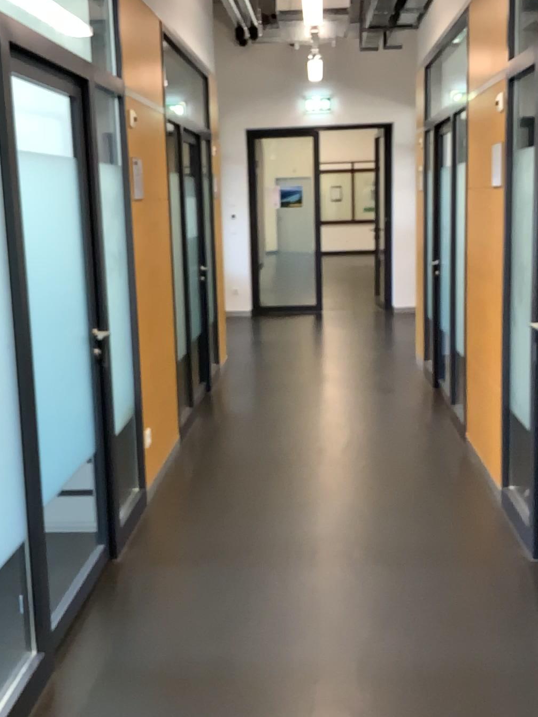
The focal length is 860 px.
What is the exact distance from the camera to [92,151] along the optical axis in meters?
3.51

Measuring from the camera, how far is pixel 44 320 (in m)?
3.85

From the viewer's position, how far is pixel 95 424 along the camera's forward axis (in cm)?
373

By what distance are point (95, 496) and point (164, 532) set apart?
0.48 meters

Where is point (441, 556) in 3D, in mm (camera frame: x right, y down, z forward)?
(737, 847, 3733)

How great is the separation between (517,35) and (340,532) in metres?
2.33

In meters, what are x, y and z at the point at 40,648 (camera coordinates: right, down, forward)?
(-0.75, 0.95, 2.87)

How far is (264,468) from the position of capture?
4982 mm

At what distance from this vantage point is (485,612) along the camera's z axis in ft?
10.6

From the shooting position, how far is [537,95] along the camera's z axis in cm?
365

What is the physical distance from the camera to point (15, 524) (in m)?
2.67

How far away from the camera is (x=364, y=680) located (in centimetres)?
282

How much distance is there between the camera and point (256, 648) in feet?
9.94

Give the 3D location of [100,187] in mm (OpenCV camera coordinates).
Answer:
(-701, -710, 3530)
